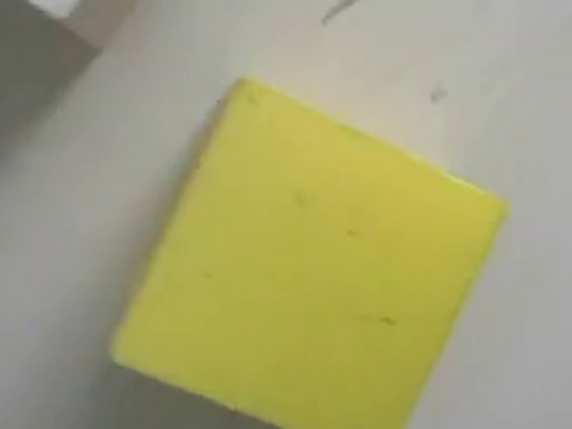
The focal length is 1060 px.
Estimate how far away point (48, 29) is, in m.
0.249
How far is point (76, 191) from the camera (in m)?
0.255
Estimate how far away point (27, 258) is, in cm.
25.5
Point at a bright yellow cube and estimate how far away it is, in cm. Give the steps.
Position in the image: (319, 258)
Edge pixels: (247, 412), (374, 139)
Size in pixels = sqrt((374 - 247)^2 + (412 - 139)^2) = 301 px
Real size: about 5.9 cm
Distance from the camera = focal length * real size / size in pixels = 1060 * 5.9 / 301 = 20.8 cm
